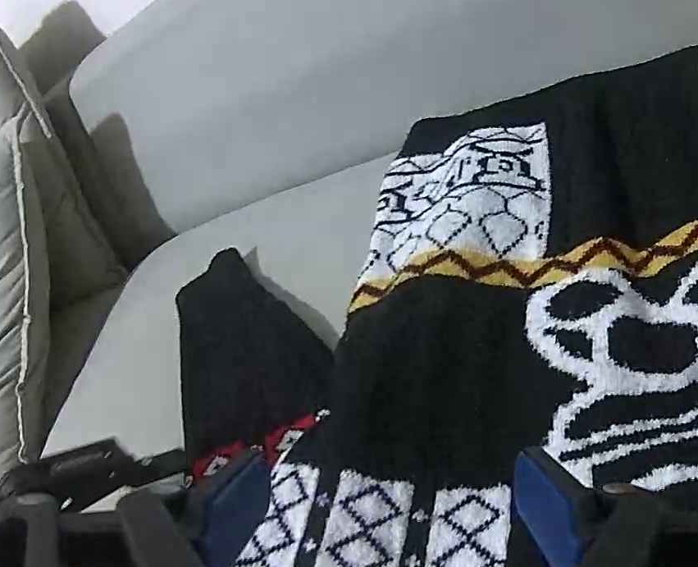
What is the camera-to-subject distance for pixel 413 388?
34.7 centimetres

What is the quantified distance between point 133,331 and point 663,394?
1.835 ft

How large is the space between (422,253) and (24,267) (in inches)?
19.70

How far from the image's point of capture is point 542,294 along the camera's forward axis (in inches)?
13.47

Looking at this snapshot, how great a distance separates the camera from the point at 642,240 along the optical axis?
328 mm

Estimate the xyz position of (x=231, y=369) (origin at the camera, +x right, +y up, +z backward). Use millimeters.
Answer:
(-91, -66, -465)

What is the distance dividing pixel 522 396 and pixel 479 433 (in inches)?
1.17

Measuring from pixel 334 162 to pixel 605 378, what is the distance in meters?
0.411

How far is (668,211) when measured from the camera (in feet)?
1.067

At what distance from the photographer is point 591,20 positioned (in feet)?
1.489

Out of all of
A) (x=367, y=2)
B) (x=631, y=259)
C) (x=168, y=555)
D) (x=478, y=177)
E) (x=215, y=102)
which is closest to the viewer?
(x=168, y=555)

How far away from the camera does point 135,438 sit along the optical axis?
1.702ft

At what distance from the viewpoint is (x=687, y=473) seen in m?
0.223

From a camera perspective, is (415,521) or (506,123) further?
(506,123)

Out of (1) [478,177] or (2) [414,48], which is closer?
(1) [478,177]

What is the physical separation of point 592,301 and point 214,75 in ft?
1.615

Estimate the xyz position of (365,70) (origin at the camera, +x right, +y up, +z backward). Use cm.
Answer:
(1.3, 20.5, -56.6)

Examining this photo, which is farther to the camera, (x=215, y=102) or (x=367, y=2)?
(x=215, y=102)

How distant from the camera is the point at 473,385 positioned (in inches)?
12.96

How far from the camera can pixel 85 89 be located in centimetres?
72.9

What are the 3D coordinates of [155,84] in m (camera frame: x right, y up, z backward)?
(-0.233, 0.237, -0.679)

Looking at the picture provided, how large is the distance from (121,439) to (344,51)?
1.389ft

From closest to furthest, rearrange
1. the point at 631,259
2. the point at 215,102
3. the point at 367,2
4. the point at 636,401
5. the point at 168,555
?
1. the point at 168,555
2. the point at 636,401
3. the point at 631,259
4. the point at 367,2
5. the point at 215,102
